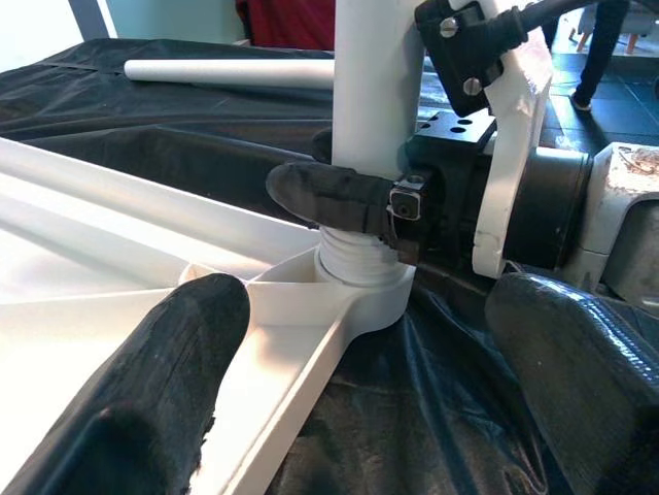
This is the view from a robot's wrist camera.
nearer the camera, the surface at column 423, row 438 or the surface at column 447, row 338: the surface at column 423, row 438
